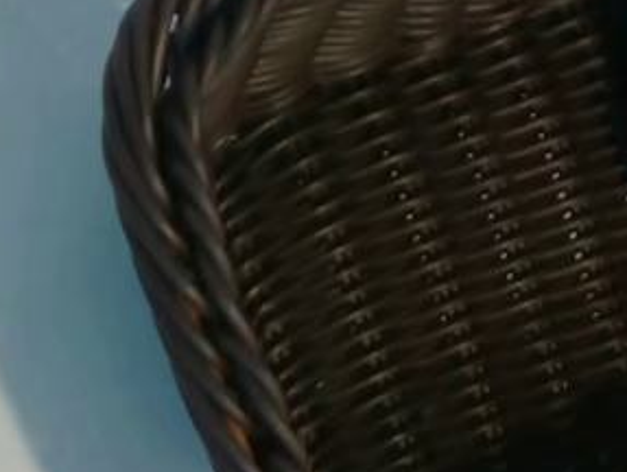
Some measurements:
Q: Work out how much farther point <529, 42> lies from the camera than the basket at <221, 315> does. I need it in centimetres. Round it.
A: 12 cm
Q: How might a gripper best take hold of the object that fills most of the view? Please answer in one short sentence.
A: It should grasp the thick rim firmly but gently, so as not to damage the woven strands.
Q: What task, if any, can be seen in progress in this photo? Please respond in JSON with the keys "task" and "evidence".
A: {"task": "unclear", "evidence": "No manipulation is visible; the view shows only a close-up of a dark woven container against a blue background."}
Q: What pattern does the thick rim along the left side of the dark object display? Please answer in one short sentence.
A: The rim has a twisted, rope-like pattern of diagonal strands.
